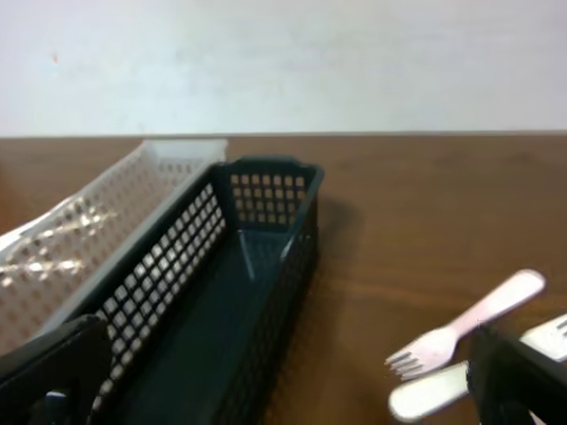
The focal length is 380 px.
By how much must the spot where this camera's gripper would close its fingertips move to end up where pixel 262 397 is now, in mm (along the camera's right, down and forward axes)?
(-15, 98, 179)

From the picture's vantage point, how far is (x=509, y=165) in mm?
471

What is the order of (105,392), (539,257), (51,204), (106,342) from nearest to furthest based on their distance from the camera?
(106,342)
(105,392)
(539,257)
(51,204)

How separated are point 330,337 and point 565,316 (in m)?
0.179

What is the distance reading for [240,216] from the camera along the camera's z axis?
42.7 cm

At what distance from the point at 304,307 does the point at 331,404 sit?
9.0 cm

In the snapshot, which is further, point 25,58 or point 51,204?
point 25,58

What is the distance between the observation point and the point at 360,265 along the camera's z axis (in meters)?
0.370

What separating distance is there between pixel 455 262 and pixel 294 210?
162 millimetres

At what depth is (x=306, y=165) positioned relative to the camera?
37.0cm

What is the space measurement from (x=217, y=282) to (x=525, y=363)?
0.324m

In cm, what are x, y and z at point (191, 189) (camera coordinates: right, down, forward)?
(-8.7, -2.2, 36.7)

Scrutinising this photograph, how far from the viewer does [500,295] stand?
312mm

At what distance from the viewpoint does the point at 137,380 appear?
298mm

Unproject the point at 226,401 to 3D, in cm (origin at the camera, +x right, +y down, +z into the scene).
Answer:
(-3.1, 10.3, 20.7)

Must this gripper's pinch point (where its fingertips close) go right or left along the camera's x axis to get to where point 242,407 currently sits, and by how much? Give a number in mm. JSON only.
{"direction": "left", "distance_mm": 26}

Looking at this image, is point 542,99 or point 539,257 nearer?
point 539,257

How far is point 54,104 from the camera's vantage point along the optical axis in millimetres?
794

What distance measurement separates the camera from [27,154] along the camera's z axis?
782mm

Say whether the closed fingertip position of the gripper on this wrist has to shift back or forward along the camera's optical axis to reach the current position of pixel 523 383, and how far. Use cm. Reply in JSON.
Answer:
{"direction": "back", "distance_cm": 2.1}

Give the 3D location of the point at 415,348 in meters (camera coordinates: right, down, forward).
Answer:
(0.099, 0.102, 0.286)

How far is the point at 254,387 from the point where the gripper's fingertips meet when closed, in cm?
18.3

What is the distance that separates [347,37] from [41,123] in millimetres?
697

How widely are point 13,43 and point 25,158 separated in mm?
222

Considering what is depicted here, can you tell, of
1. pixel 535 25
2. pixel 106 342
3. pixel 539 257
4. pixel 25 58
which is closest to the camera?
pixel 106 342

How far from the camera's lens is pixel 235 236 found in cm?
42.9
